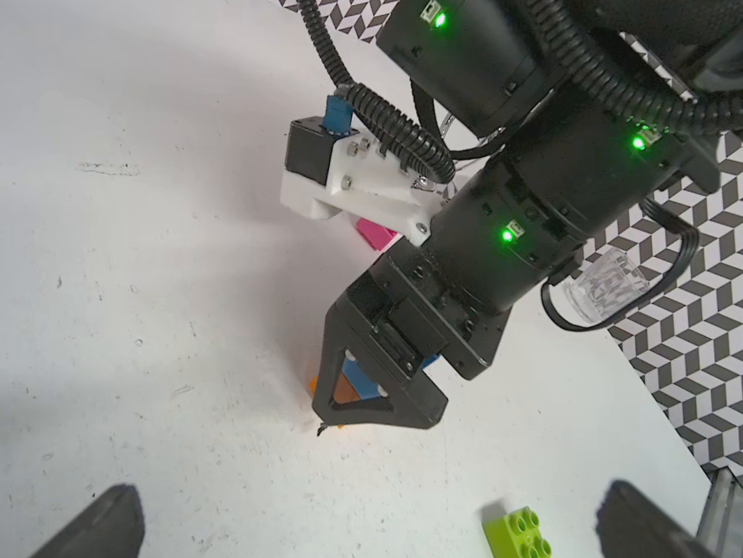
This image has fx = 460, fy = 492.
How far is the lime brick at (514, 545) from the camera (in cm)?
31.8
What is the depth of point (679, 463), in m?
0.55
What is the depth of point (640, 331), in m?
0.69
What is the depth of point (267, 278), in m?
0.32
